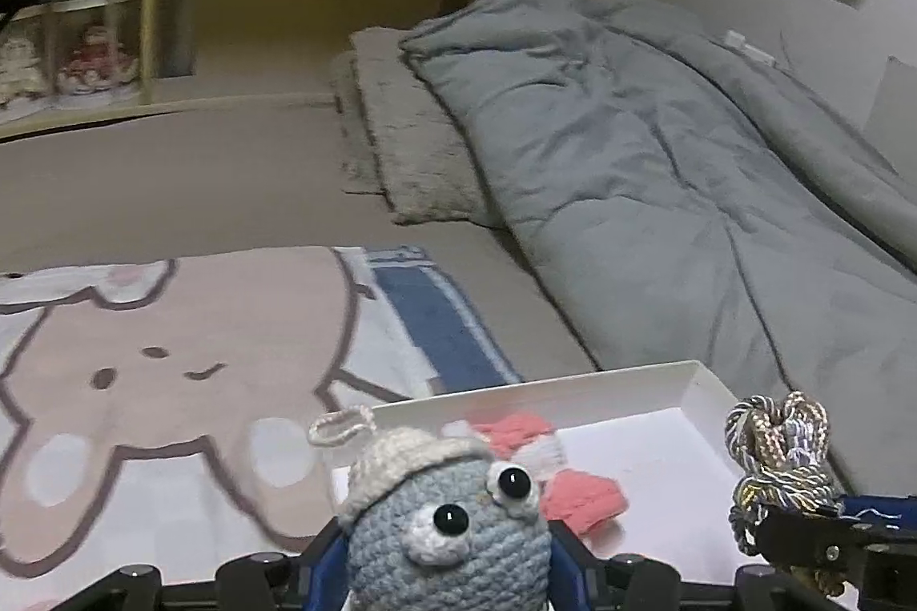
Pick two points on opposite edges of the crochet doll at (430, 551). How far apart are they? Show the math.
Actual size ≈ 4.3 cm
Edges: (347, 551), (551, 551)
Apparent size = 551 - 347 = 204 px
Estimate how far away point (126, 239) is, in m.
0.597
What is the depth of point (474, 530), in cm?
11.6
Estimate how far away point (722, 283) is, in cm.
50.2
